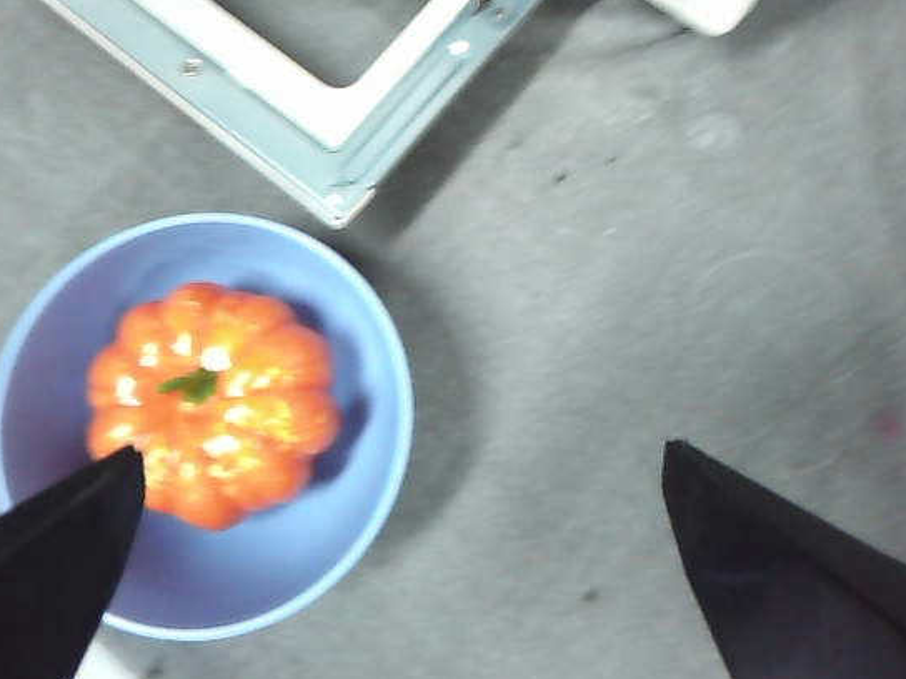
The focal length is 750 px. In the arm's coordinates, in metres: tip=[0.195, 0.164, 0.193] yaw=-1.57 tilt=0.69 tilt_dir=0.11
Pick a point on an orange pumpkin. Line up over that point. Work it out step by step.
Orange pumpkin: at (210, 381)
Going straight down, the gripper lands at: (441, 506)
Offset right in the picture ~ -0.071 m
Offset up in the picture ~ 0.036 m
Picture right, in the arm's axes = (cos(yaw), sin(yaw)) = (cos(-1.57), sin(-1.57)) = (0.001, -1.000)
Picture up, in the arm's axes = (-sin(yaw), cos(yaw)) = (1.000, 0.001)
Move = offset right * picture right + offset up * picture up = -0.071 * (0.001, -1.000) + 0.036 * (1.000, 0.001) = (0.036, 0.071) m
New position = tip + move = (0.195, 0.164) + (0.036, 0.071) = (0.231, 0.235) m
Distance to move = sqrt(0.036**2 + 0.071**2) = 0.080 m
Already lined up (within 0.02 m)? 0.080 >= 0.02, so no
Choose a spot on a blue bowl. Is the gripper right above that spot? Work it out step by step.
Blue bowl: at (195, 584)
Going straight down, the gripper lands at: (441, 506)
Offset right in the picture ~ -0.081 m
Offset up in the picture ~ -0.026 m
Picture right, in the arm's axes = (cos(yaw), sin(yaw)) = (cos(-1.57), sin(-1.57)) = (0.001, -1.000)
Picture up, in the arm's axes = (-sin(yaw), cos(yaw)) = (1.000, 0.001)
Move = offset right * picture right + offset up * picture up = -0.081 * (0.001, -1.000) + (-0.026) * (1.000, 0.001) = (-0.026, 0.081) m
New position = tip + move = (0.195, 0.164) + (-0.026, 0.081) = (0.169, 0.245) m
Distance to move = sqrt((-0.026)**2 + 0.081**2) = 0.085 m
Lined up (within 0.02 m)? 0.085 >= 0.02, so no
